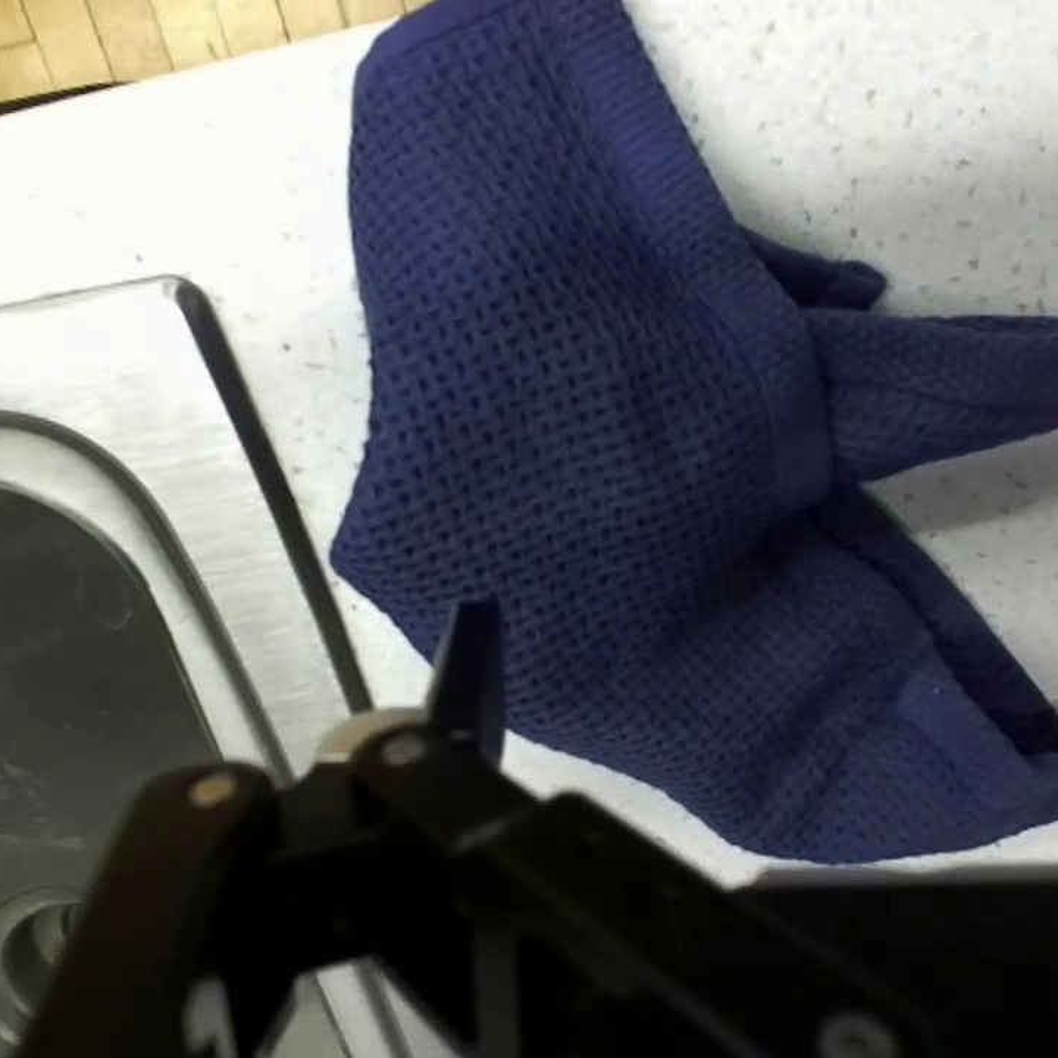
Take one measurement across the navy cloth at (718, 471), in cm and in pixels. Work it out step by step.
Real span ≈ 13.4 cm
Edges: (570, 753), (829, 262)
Apparent span = √((829 − 570)² + (753 − 262)²) = 555 px
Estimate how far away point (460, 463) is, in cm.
22.3
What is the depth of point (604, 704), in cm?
25.6
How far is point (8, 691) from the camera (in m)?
0.457
